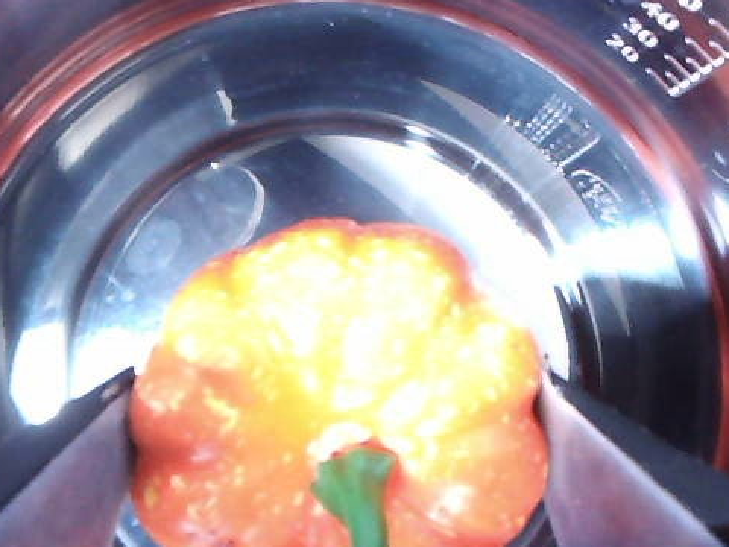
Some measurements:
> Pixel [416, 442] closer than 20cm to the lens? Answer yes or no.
yes
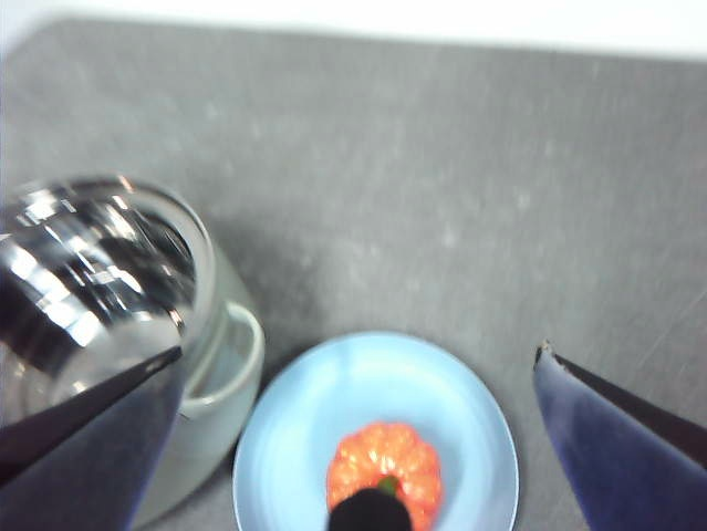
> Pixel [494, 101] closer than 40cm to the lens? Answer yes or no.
no
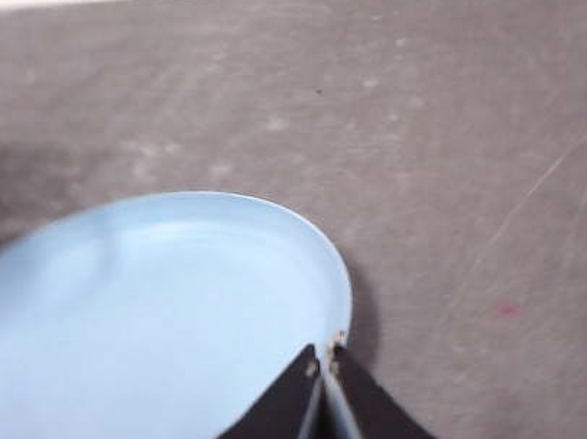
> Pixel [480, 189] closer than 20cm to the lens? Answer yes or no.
no
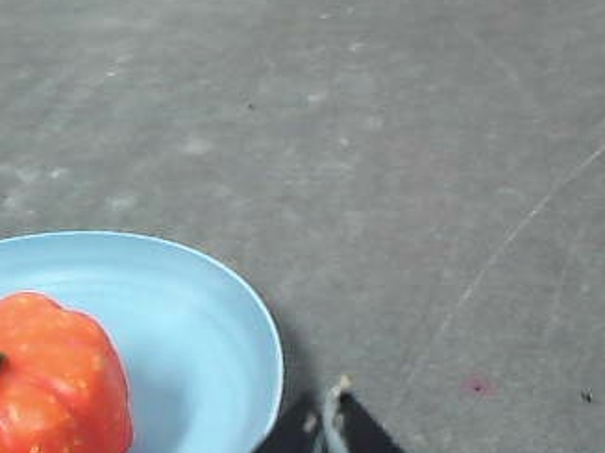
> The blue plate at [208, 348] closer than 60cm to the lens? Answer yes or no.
yes
